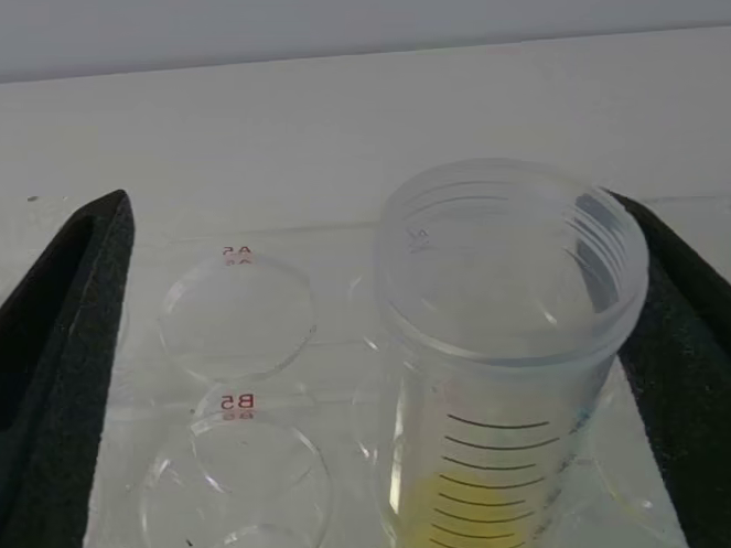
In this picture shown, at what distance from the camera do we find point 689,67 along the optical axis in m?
0.319

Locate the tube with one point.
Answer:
(503,374)

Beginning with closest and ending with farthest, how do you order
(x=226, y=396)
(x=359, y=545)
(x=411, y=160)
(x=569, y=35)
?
1. (x=359, y=545)
2. (x=226, y=396)
3. (x=411, y=160)
4. (x=569, y=35)

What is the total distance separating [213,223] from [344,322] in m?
0.065

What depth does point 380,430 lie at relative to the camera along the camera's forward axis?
205mm

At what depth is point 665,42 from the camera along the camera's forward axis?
0.331 m

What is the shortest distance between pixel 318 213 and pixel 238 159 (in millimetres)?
44

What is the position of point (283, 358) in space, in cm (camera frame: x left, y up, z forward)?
(2.6, -2.6, 21.9)

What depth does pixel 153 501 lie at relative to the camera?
0.189 m

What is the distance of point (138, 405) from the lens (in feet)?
0.682

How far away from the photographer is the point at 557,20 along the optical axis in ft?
1.072

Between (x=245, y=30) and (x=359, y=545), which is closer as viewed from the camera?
(x=359, y=545)

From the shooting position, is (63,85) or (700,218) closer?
(700,218)

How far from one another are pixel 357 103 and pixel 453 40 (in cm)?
6.2

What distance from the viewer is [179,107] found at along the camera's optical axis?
0.297m

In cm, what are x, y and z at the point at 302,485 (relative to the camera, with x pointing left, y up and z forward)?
(1.7, -5.7, 19.4)

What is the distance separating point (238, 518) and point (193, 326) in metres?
0.065

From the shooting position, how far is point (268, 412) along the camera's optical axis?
0.207 meters
